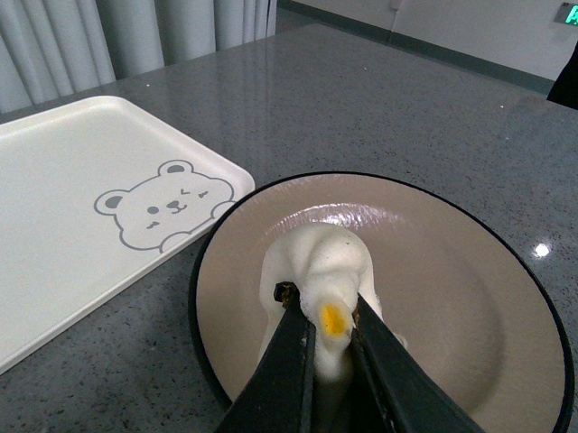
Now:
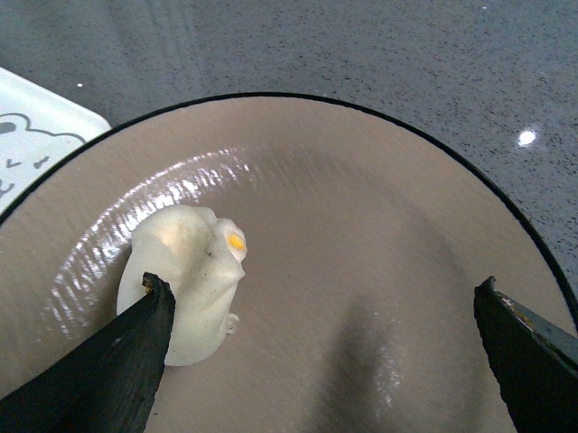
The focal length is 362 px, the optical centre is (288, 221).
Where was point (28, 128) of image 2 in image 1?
[192, 171]
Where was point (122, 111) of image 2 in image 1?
[252, 170]
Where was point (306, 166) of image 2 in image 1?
[390, 222]
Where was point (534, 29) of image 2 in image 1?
[543, 158]
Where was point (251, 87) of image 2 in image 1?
[341, 167]
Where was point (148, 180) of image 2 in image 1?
[294, 214]
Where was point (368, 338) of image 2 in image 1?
[428, 325]
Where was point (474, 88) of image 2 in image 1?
[498, 192]
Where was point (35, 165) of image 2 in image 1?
[199, 195]
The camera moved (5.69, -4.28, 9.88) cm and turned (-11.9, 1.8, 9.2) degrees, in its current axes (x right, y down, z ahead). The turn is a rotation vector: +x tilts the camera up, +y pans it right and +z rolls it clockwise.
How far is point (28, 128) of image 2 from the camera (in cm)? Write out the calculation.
In image 1: (192, 171)
Lens distortion: small
Without the rotation = (192, 171) rotated by (11.9, -1.8, -9.2) degrees = (161, 109)
Shift in x = 161 - 28 = 133 px
Pixels from centre = 161 - 288 = -127 px
Depth = (focal length · move right - pixels from centre · move ahead) / shift = (362 · 5.69 - (-127) · 9.88) / 133 = (2059.78 - (-1254.76)) / 133 = 3314.54 / 133 = 24.9 cm
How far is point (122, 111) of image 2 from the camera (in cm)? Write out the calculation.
In image 1: (252, 170)
Lens distortion: small
Without the rotation = (252, 170) rotated by (11.9, -1.8, -9.2) degrees = (224, 98)
Shift in x = 224 - 122 = 102 px
Pixels from centre = 224 - 288 = -64 px
Depth = (focal length · move right - pixels from centre · move ahead) / shift = (362 · 5.69 - (-64) · 9.88) / 102 = (2059.78 - (-632.32)) / 102 = 2692.1 / 102 = 26.4 cm
